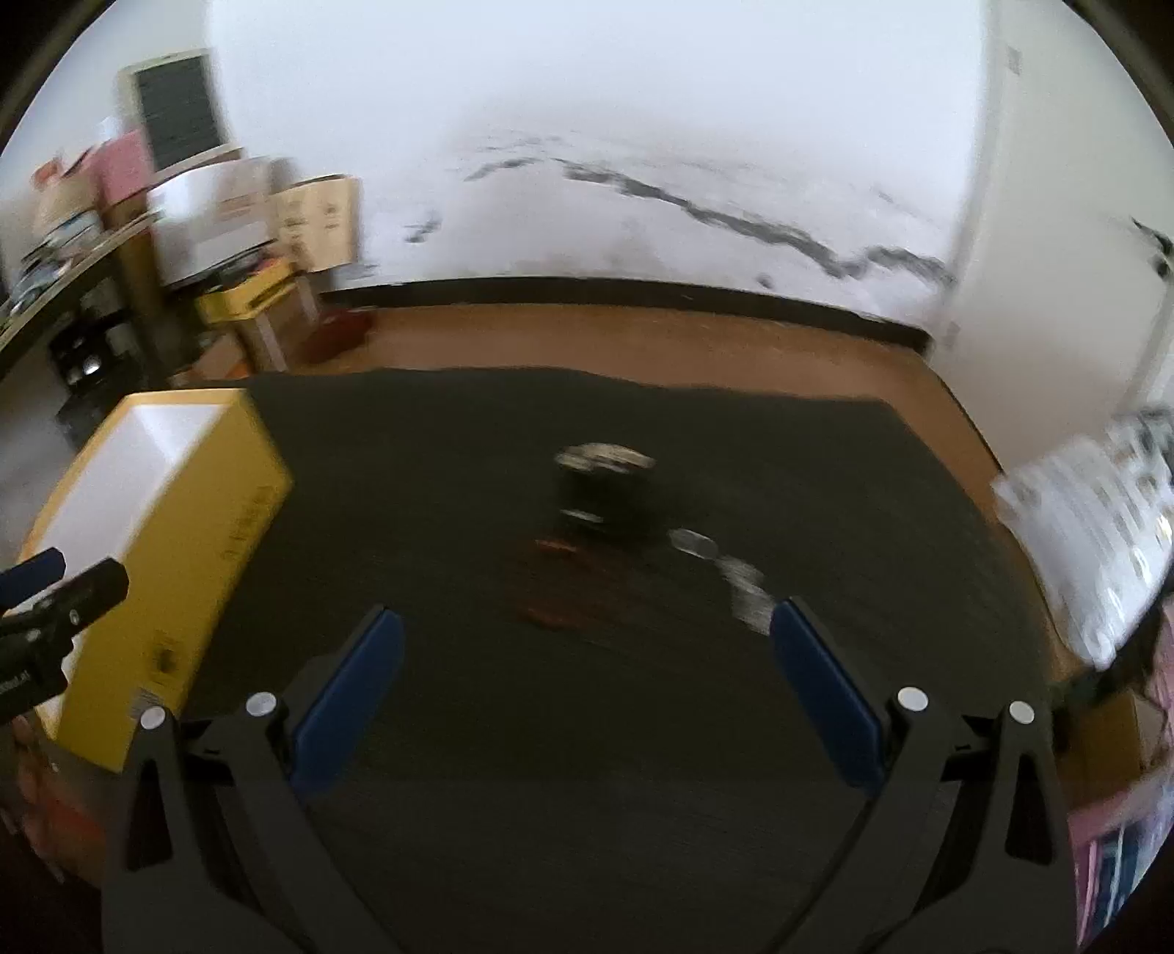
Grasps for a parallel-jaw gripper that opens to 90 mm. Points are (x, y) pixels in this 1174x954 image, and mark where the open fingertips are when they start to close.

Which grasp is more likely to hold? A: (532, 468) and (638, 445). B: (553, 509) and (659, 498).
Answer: B

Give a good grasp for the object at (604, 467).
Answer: [[547, 499], [660, 505]]

